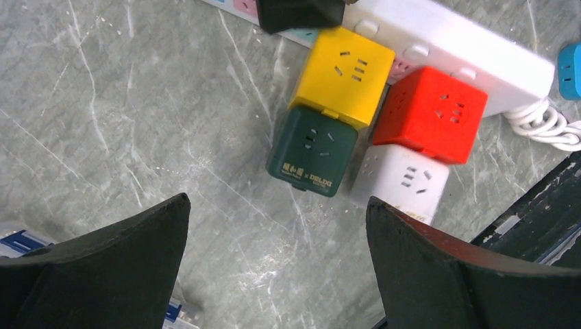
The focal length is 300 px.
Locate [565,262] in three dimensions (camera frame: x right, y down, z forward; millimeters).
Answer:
(301, 105, 320)

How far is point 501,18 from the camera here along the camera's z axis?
11.34 inches

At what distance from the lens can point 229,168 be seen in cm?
27.5

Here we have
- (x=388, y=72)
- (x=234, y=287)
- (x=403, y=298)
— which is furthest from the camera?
(x=234, y=287)

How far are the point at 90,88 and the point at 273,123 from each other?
0.529 ft

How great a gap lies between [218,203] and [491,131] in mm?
284

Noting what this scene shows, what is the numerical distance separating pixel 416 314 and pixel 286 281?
0.722 feet

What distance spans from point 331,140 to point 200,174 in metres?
0.128

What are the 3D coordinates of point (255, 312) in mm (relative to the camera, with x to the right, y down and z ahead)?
(-34, 146, 294)

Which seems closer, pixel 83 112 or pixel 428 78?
pixel 428 78

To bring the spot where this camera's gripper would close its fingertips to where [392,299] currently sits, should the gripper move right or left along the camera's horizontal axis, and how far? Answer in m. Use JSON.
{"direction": "right", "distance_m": 0.044}

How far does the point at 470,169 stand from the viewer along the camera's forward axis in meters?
0.303

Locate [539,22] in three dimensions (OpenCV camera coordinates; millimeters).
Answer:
(250, -144, 293)

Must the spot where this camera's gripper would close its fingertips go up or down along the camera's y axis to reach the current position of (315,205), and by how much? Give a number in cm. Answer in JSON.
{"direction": "down", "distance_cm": 2.1}

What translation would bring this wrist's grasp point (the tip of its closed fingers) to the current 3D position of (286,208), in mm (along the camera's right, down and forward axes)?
(3, 23, 136)

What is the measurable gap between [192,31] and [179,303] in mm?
241

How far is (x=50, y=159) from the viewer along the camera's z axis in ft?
0.842

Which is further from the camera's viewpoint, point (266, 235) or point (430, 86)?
point (266, 235)

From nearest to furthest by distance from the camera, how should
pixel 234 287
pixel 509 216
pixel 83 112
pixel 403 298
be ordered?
pixel 403 298 < pixel 83 112 < pixel 234 287 < pixel 509 216

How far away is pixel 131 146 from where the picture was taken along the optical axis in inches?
10.35

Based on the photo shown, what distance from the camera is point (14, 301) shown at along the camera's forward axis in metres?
0.055

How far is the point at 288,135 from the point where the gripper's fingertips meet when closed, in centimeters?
8.2

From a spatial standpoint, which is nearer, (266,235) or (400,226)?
(400,226)

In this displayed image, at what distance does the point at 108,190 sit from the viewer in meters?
0.265

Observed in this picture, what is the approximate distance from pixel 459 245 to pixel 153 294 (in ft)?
0.346

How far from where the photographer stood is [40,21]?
9.60 inches

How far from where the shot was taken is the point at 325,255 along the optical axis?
0.969 feet
